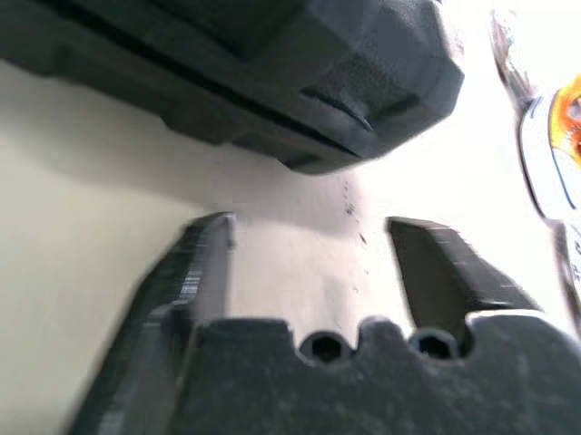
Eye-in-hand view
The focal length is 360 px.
Prompt: Estimate how far from the lens point x=137, y=195 is. In centimeters, please. Leave out the unit.
Response: 9.1

Prompt: Let me know the depth of point x=190, y=70. In centimeters, please. Leave out the unit.
Response: 7.5

Prompt: From where the camera sits, does point x=347, y=75 lie nearer than point x=336, y=265? Yes or no?
Response: yes

Prompt: Who is nearer to the camera, point x=542, y=352 or point x=236, y=203?
Response: point x=542, y=352

Prompt: Estimate the distance between the camera and point x=562, y=108. In centimeters, please. Leave out the unit.
Response: 29.2

Prompt: Quick check: how far is point x=542, y=352 from point x=190, y=70? In centimeters, please. Leave out the unit.
Response: 8.3

